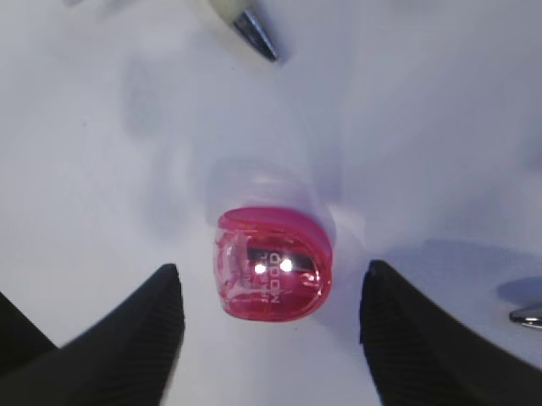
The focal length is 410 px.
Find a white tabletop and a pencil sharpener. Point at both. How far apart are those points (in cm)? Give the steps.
White tabletop: at (440, 128), depth ≈ 13.3 cm
Pencil sharpener: at (273, 274), depth ≈ 13.8 cm
Offset across the image ≈ 7.2 cm
Depth offset = 13.8 - 13.3 = 0.5 cm
Total distance = √(offset across the image² + depth offset²) = √(7.2² + 0.5²) = 7.2 cm
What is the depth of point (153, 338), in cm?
9.4
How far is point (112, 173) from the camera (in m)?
0.157
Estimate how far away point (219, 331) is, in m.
0.167
